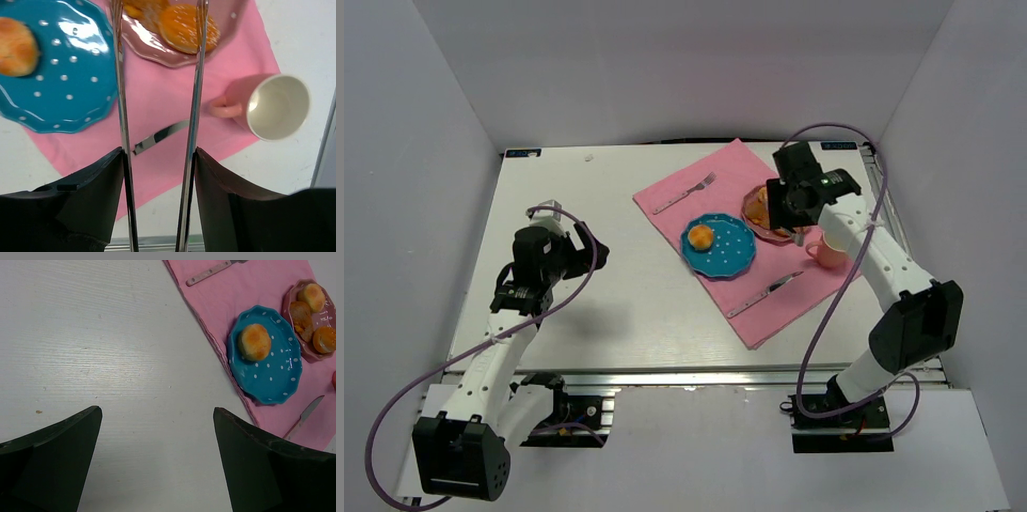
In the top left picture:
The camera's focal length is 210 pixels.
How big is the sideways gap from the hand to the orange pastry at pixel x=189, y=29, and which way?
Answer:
right: 3.1 centimetres
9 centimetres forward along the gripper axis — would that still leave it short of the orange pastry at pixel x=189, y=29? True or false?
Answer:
true
